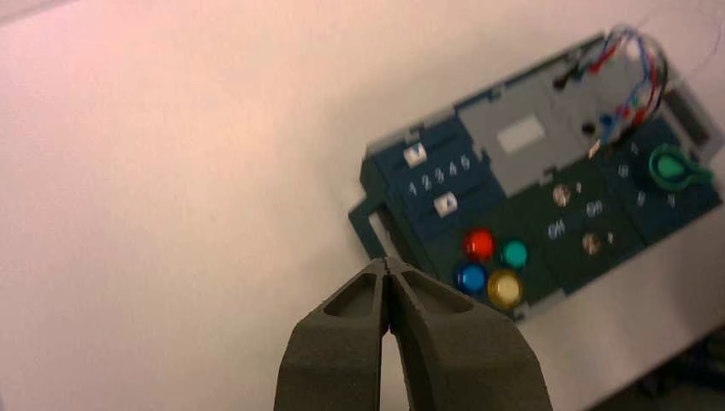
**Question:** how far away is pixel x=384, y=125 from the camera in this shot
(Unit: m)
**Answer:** About 0.462 metres.

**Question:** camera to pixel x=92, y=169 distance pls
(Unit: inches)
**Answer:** About 17.1 inches.

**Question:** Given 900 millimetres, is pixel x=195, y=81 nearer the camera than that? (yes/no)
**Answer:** Yes

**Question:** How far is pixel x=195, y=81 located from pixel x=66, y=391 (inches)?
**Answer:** Best guess: 14.8 inches.

